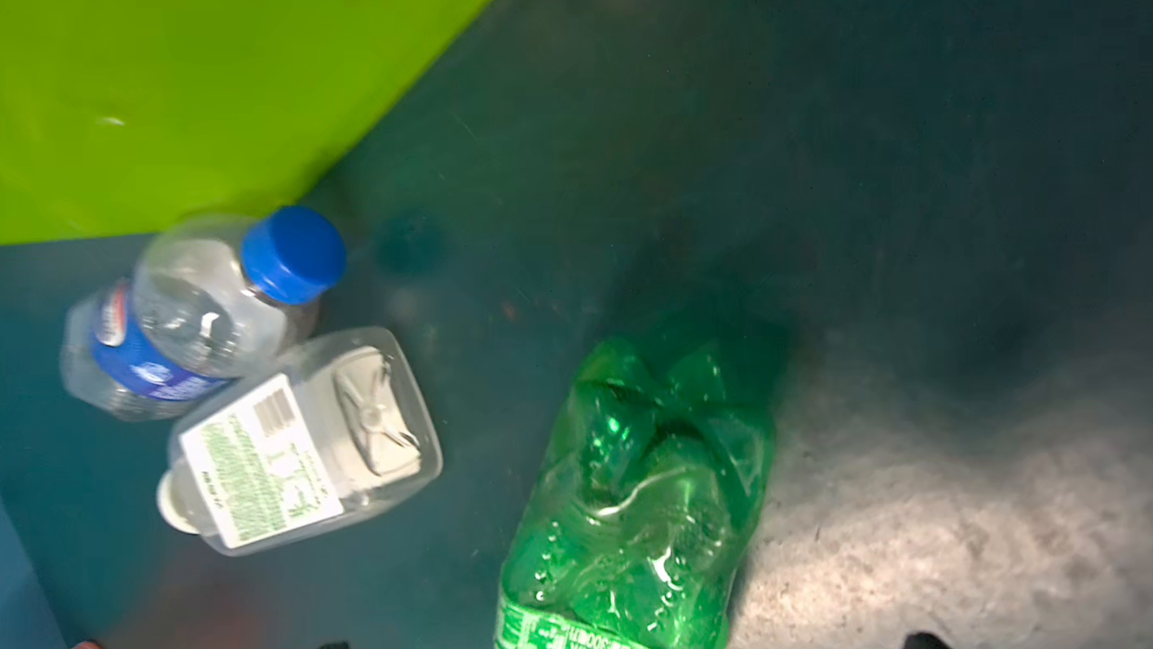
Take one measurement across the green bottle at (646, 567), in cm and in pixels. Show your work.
Physical span ~ 5.4 cm
Edges: (516, 534), (731, 589)
Apparent span = sqrt((731 - 516)**2 + (589 - 534)**2) = 222 px
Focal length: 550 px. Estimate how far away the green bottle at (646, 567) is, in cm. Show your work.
Distance = focal length * physical span / apparent span = 550 * 5.4 / 222 = 13.4 cm
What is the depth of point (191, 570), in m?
0.353
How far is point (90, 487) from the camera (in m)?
0.409
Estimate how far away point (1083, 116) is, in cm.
11.5
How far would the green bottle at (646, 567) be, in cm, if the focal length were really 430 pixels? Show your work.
Distance = focal length * physical span / apparent span = 430 * 5.4 / 222 = 10.5 cm
